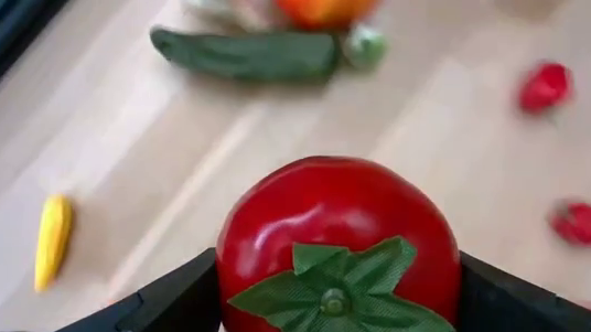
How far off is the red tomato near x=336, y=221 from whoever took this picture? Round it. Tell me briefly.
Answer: About 3 inches.
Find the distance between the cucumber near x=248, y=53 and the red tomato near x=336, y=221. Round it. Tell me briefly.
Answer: I'd say 7 inches.
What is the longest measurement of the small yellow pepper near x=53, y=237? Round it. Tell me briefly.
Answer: It's 3 inches long.
